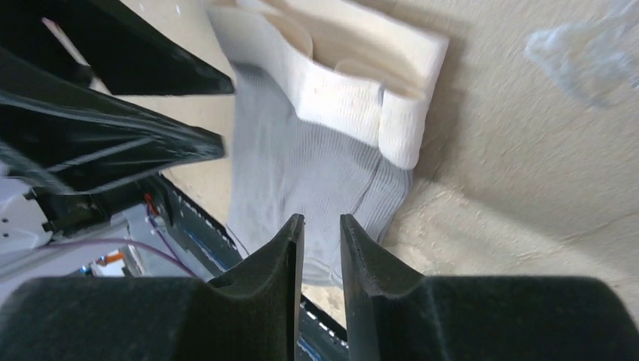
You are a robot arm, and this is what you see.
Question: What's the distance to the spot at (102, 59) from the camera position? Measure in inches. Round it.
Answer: 7 inches.

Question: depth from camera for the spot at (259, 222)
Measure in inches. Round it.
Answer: 11 inches.

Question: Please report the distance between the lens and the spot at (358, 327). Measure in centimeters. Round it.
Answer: 8 centimeters.

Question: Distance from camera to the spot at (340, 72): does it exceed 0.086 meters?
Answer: Yes.

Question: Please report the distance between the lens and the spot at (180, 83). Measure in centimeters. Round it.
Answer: 19 centimeters.

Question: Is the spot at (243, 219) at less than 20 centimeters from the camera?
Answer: No.

